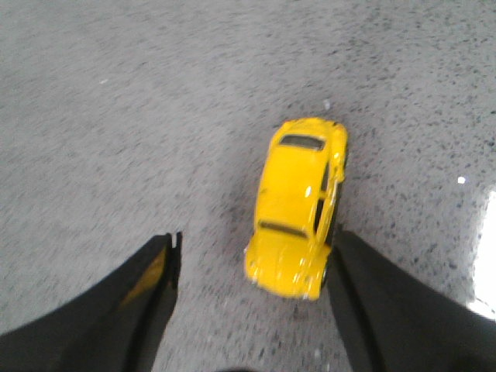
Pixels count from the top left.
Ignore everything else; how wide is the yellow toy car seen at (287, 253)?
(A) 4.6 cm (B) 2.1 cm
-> (A)
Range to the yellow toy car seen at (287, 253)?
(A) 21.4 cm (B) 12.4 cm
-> (A)
